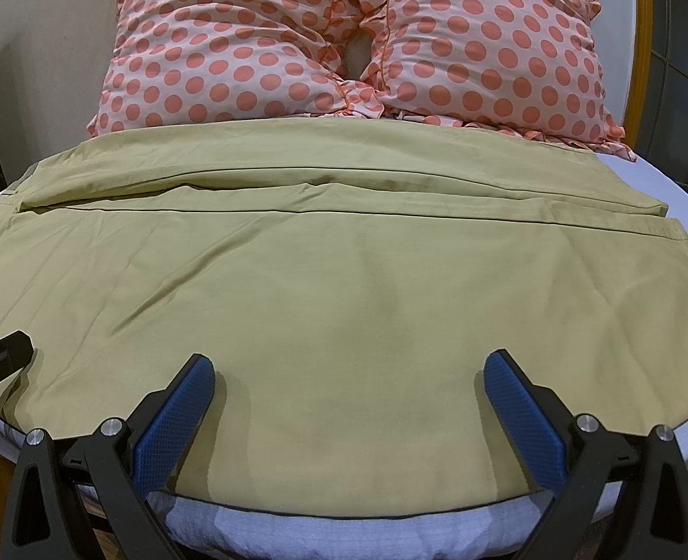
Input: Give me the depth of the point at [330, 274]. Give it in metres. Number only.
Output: 0.16
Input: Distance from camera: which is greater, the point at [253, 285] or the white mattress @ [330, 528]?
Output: point at [253, 285]
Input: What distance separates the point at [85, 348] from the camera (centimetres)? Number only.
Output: 12
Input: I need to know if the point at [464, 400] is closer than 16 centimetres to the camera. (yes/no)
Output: Yes.
